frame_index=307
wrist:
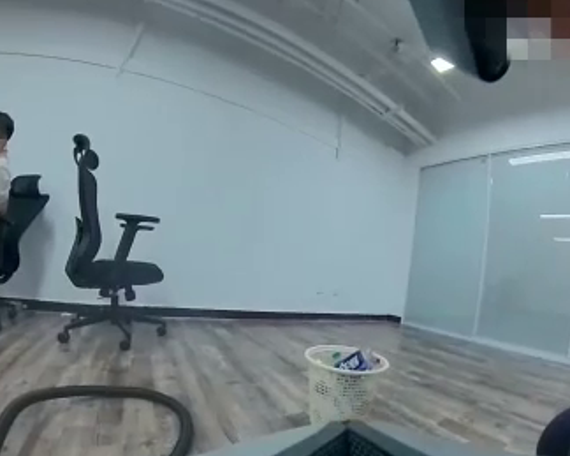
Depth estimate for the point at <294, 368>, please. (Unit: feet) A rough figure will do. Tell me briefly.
Its depth is about 4 feet.
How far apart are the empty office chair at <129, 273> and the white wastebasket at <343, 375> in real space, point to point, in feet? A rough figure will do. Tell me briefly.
That's roughly 5 feet.
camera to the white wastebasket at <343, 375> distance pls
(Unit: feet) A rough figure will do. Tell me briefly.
The depth is 2 feet.
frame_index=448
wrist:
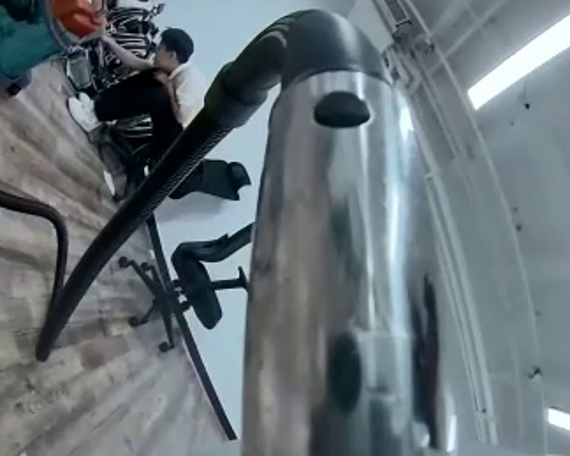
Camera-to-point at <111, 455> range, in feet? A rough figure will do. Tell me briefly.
The point at <111, 455> sits about 2 feet away.
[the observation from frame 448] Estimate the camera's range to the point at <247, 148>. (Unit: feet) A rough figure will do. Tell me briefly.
The point at <247, 148> sits about 9 feet away.
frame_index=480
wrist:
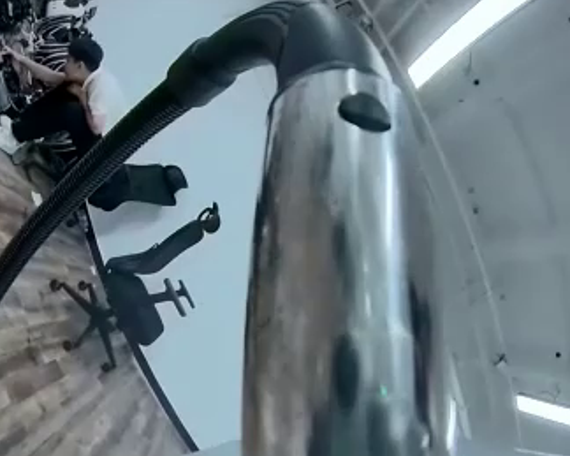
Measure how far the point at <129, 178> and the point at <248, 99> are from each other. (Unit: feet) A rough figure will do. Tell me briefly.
Roughly 5 feet in a straight line.
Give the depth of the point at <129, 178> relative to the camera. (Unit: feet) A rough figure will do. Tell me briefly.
7 feet from the camera.
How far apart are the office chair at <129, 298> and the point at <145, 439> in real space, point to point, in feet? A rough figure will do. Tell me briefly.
Around 3 feet, point to point.
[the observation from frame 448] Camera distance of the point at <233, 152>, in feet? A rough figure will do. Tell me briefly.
Its depth is about 9 feet.
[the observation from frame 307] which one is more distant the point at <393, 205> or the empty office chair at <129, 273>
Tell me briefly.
The farther one is the point at <393, 205>.
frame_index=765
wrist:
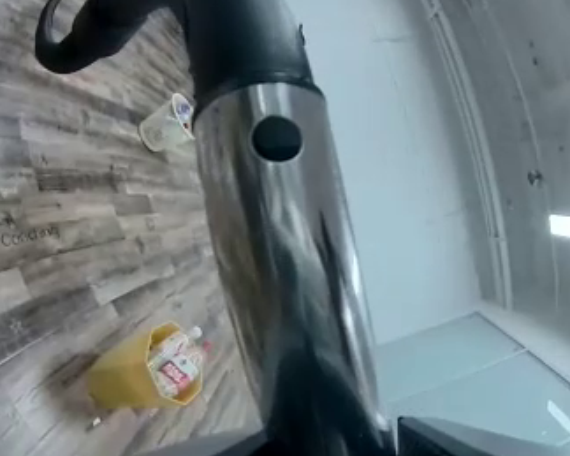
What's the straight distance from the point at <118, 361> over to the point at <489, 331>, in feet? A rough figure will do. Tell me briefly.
Around 12 feet, point to point.
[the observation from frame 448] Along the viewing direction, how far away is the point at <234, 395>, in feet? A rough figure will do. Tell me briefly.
Approximately 7 feet.
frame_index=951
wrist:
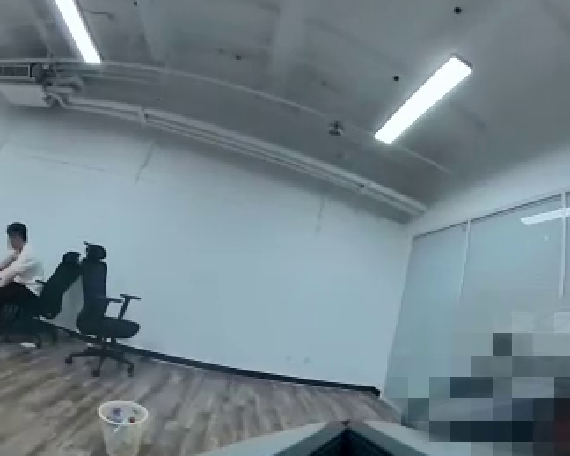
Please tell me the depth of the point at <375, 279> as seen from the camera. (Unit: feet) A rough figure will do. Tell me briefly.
The point at <375, 279> sits about 12 feet away.
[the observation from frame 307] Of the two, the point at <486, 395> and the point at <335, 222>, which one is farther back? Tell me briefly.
The point at <335, 222> is deeper.
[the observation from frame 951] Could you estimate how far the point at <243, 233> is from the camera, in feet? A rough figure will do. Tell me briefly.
12 feet, roughly.
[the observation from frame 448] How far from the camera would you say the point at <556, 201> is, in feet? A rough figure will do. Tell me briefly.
It's 6 feet away.
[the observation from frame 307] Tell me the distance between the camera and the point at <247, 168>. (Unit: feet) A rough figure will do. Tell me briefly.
Close to 9 feet.
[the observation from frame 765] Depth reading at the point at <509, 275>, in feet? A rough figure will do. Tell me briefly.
It's about 9 feet away.
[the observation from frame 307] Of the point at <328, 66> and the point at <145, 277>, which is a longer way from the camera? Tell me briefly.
The point at <328, 66>.
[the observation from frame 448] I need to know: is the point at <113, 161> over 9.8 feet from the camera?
no
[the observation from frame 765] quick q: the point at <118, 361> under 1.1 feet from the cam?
no
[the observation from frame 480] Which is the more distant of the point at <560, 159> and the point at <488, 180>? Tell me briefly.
The farther one is the point at <488, 180>.
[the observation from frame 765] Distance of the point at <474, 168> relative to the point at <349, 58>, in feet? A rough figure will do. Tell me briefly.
About 7 feet, straight-line.
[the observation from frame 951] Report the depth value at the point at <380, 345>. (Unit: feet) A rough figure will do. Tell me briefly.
The point at <380, 345> sits about 11 feet away.
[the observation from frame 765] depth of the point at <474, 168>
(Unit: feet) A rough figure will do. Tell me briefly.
About 9 feet from the camera.
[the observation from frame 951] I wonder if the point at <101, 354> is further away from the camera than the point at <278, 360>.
no
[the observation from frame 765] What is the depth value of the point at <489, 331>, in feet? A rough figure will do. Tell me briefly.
It's roughly 8 feet from the lens.
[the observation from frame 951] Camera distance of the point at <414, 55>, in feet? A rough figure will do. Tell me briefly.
8 feet from the camera.
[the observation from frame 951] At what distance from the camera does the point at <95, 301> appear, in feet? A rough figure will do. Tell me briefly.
It's roughly 8 feet from the lens.
